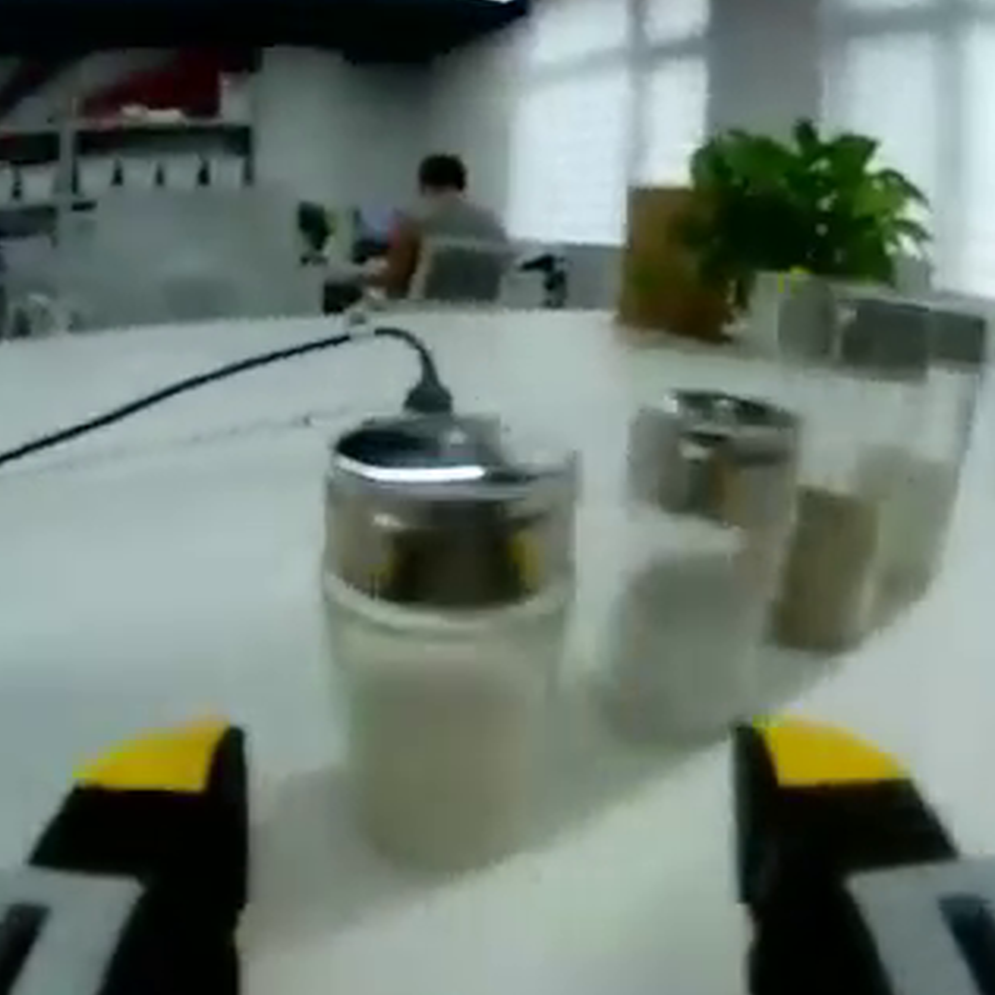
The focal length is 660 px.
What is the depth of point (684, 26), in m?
2.822
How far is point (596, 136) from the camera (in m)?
3.509
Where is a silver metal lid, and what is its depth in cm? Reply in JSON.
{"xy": [451, 511], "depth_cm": 9.8}
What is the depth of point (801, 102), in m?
2.377
